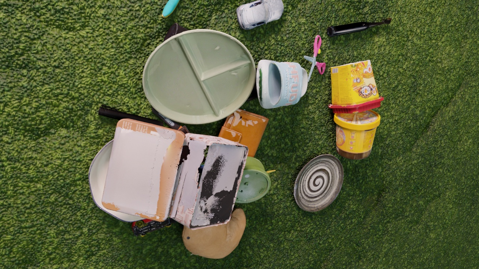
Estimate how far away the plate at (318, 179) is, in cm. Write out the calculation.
Edges: (318, 155), (318, 211)
Real size across the view ≈ 16.1 cm
Size in pixels = 211 - 155 = 56 px
Focal length ≈ 340 px
Distance from the camera = focal length × real size / size in pixels = 340 × 16.1 / 56 = 97.8 cm
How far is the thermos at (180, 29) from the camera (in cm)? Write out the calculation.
Edges: (168, 29), (256, 93)
Real size across the view ≈ 23.6 cm
Size in pixels = √((256 - 168)² + (93 - 29)²) = 109 px
Distance from the camera = focal length × real size / size in pixels = 340 × 23.6 / 109 = 73.6 cm
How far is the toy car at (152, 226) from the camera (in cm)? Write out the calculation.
Edges: (132, 230), (172, 220)
Real size across the view ≈ 9.6 cm
Size in pixels = √((172 - 132)² + (230 - 220)²) = 41 px
Distance from the camera = focal length × real size / size in pixels = 340 × 9.6 / 41 = 79.6 cm
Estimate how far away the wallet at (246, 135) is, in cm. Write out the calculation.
Edges: (264, 116), (248, 156)
Real size across the view ≈ 10.2 cm
Size in pixels = √((264 - 248)² + (156 - 116)²) = 43 px
Distance from the camera = focal length × real size / size in pixels = 340 × 10.2 / 43 = 80.7 cm
